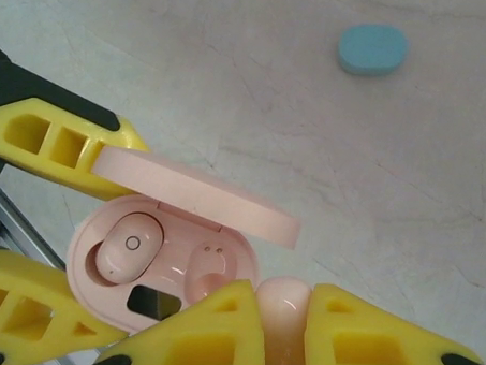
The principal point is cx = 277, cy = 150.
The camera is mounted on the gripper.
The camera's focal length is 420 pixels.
(1) Suppose the camera sits at the origin with axes x right, y down, z forward. Where, in metres, is the pink earbud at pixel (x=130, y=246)?
Solution: (-0.042, 0.027, 0.120)
